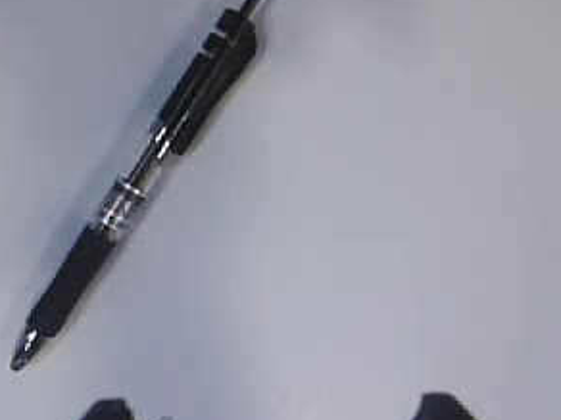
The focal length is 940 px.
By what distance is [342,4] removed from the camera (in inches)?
12.30

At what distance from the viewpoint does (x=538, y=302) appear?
1.054 ft

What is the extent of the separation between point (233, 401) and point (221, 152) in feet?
0.281

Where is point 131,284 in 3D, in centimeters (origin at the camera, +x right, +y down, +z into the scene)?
(-5.0, 2.5, 31.8)

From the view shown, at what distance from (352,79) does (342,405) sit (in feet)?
0.365

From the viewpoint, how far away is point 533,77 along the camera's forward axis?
12.42 inches

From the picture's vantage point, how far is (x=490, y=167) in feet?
1.042

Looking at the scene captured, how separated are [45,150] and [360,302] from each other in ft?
0.385

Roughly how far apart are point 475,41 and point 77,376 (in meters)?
0.175

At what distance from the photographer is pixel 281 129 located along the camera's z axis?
1.034ft

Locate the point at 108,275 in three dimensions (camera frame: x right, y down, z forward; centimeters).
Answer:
(-5.8, 2.2, 31.8)

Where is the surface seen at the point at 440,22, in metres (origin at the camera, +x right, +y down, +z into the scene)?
(0.053, -0.062, 0.314)

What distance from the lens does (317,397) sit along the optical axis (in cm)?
32.2

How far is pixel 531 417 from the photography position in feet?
1.064

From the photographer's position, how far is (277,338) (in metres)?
0.321

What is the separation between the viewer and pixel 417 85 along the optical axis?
31.5cm

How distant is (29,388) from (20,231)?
0.177 ft

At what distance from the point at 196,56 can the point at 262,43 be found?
23 mm
